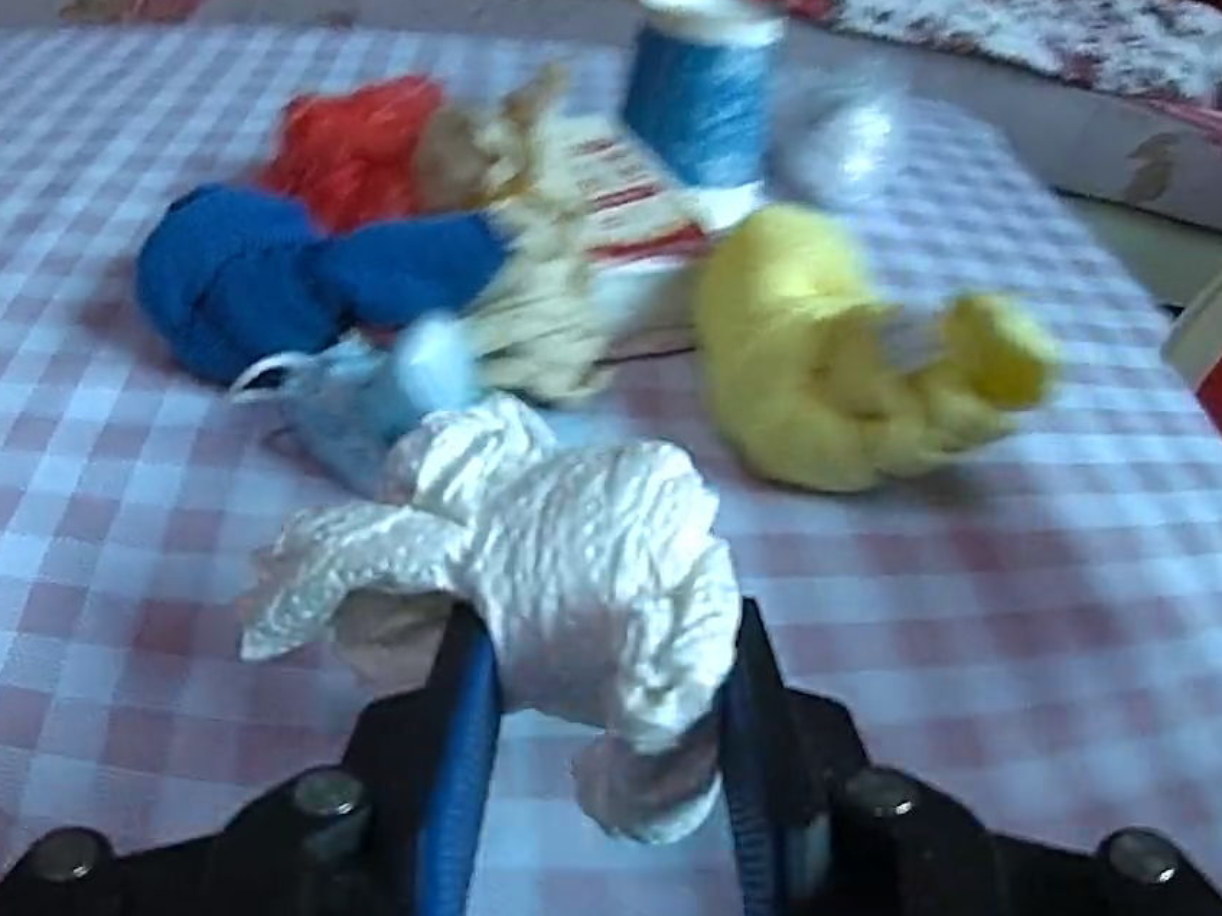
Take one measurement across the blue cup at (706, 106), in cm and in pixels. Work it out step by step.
Real size ≈ 5.7 cm
Edges: (625, 94), (770, 117)
Size in the image = sqrt((770 - 625)^2 + (117 - 94)^2) = 147 px
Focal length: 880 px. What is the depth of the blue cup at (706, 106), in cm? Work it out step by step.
Distance = focal length * real size / size in the image = 880 * 5.7 / 147 = 34.1 cm
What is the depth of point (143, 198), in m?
0.312
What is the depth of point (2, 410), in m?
0.211
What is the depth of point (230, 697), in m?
0.162
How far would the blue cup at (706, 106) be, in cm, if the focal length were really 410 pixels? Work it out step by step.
Distance = focal length * real size / size in the image = 410 * 5.7 / 147 = 15.9 cm
